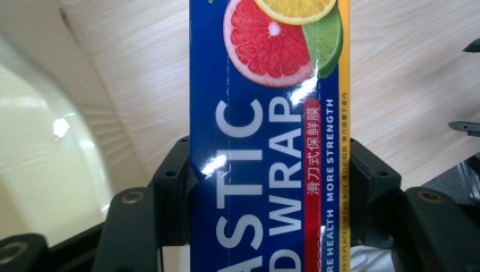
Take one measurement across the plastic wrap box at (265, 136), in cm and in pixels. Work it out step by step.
Actual span ≈ 5.2 cm
Opposite edges: (190, 136), (349, 136)
Span in the image = 349 - 190 = 159 px
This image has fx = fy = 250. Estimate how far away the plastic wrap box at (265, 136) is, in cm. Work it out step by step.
Depth = focal length * actual span / span in the image = 250 * 5.2 / 159 = 8.2 cm
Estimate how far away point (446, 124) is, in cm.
38.8
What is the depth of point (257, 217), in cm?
7.9
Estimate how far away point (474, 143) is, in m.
0.404
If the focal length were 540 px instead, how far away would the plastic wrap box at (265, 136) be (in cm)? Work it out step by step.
Depth = focal length * actual span / span in the image = 540 * 5.2 / 159 = 17.7 cm
